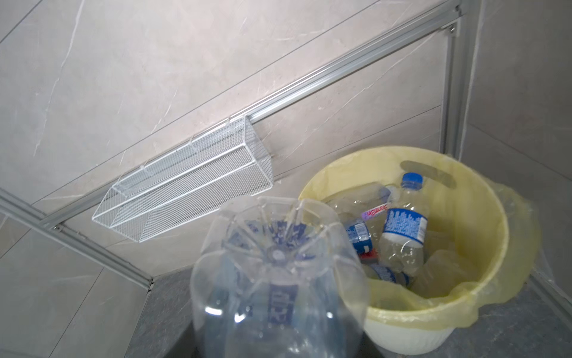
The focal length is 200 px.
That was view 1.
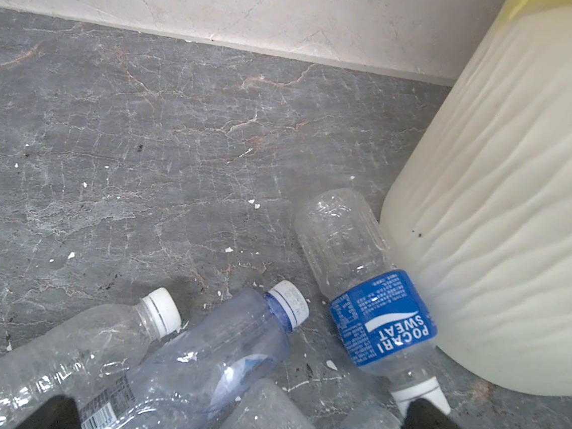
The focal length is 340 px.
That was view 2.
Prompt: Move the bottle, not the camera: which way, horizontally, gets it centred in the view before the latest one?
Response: Left

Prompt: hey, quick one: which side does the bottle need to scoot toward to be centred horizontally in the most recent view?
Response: Right

